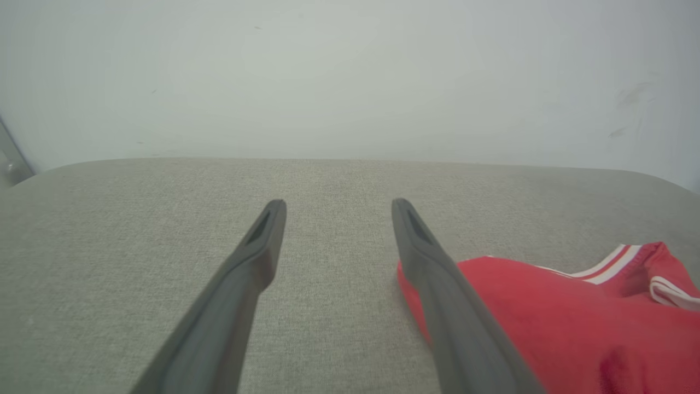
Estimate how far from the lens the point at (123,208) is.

10.9 in

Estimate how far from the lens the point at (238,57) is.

19.2 in

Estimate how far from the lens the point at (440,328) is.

2.5 in

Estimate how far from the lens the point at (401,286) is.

8.2 in

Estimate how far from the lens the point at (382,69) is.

20.4 in

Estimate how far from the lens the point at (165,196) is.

11.7 in

